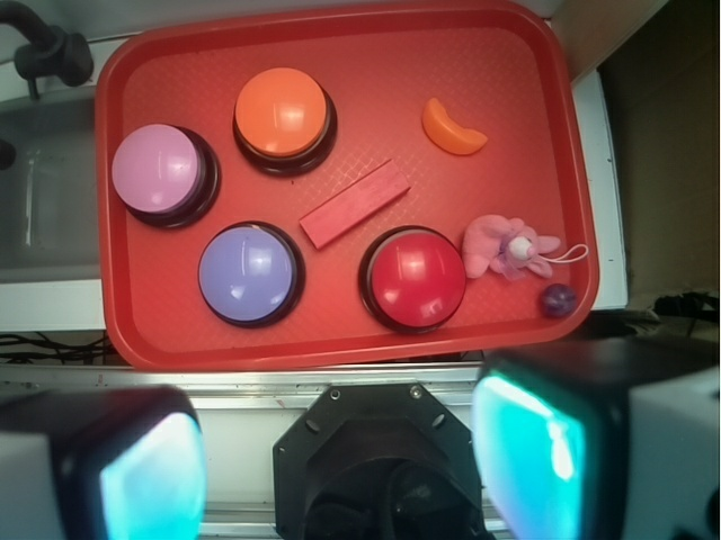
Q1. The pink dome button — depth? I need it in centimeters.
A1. 27.6

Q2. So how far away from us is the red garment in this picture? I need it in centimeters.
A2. Not in frame

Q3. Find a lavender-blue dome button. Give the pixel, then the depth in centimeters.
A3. (250, 271), 27.0 cm

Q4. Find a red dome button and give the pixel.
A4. (414, 278)

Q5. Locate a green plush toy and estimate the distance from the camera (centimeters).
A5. Not found

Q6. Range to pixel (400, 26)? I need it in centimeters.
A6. 32.4

